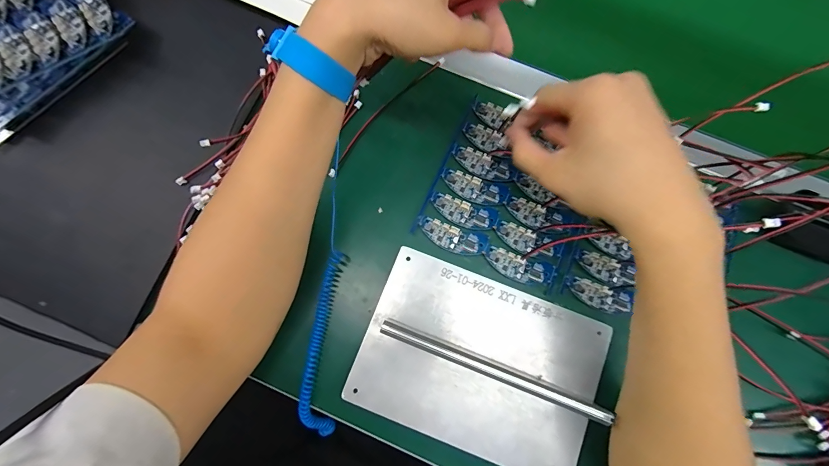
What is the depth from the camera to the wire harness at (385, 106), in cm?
36.2
